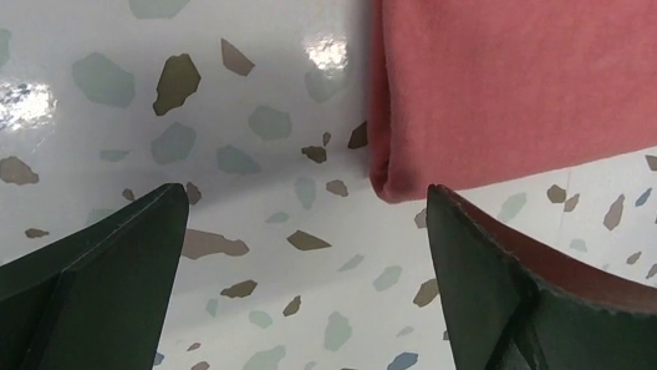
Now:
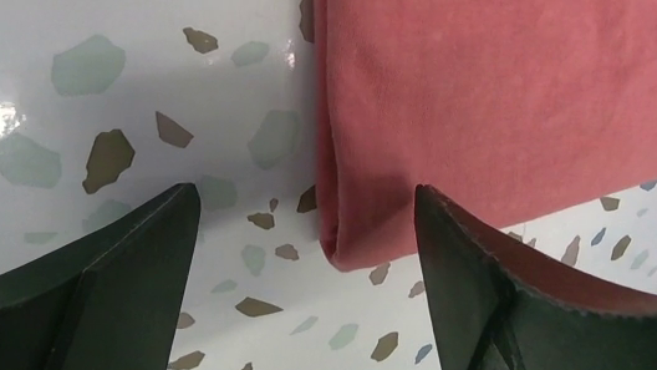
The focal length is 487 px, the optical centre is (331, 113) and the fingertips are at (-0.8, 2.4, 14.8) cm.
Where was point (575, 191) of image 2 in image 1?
[624, 136]
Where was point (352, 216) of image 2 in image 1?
[403, 148]
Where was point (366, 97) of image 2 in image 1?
[420, 28]
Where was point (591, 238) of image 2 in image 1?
[636, 198]
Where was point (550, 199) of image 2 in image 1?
[598, 143]
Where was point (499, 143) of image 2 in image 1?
[548, 82]
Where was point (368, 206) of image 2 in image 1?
[420, 138]
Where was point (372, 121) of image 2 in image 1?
[426, 52]
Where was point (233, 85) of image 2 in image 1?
[292, 16]
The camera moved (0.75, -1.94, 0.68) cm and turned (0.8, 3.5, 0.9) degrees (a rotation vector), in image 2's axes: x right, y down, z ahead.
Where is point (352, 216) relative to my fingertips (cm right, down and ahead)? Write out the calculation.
In image 1: (403, 148)
Lens distortion: small
With the camera's turn undone = (403, 148) rotated by (-0.8, -3.5, -0.9) degrees = (373, 154)
Parallax in y = 154 - 216 = -62 px
Pixels from centre = 154 - 113 = 41 px
Depth = (focal length * move down - pixels from centre * move ahead) / parallax = (487 * (-1.94) - 41 * 0.68) / (-62) = (-944.78 - 27.88) / (-62) = -972.66 / (-62) = 15.7 cm
Right of the camera = (x - centre x) * depth / focal length = (352 - 331) * 15.7 / 487 = 0.7 cm
Down from the camera = (y - centre y) * depth / focal length = (216 - 113) * 15.7 / 487 = 3.3 cm
From the fingertips = (right, down, depth) - fingertips = (0.7, 3.3, 15.7) - (-0.8, 2.4, 14.8) = (1.5, 0.9, 0.9) cm
Would closing now pinch that exact spot? maybe
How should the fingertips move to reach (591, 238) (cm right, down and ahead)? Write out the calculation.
In image 1: (636, 198)
Lens distortion: small
With the camera's turn undone = (636, 198) rotated by (-0.8, -3.5, -0.9) degrees = (598, 197)
Parallax in y = 197 - 238 = -41 px
Pixels from centre = 197 - 113 = 84 px
Depth = (focal length * move down - pixels from centre * move ahead) / parallax = (487 * (-1.94) - 84 * 0.68) / (-41) = (-944.78 - 57.12) / (-41) = -1001.9 / (-41) = 24.4 cm
Right of the camera ≈ 13.2 cm
Down from the camera ≈ 6.3 cm
From the fingertips = (right, down, depth) - fingertips = (13.2, 6.3, 24.4) - (-0.8, 2.4, 14.8) = (14.0, 3.9, 9.6) cm
Would closing now pinch that exact spot? no
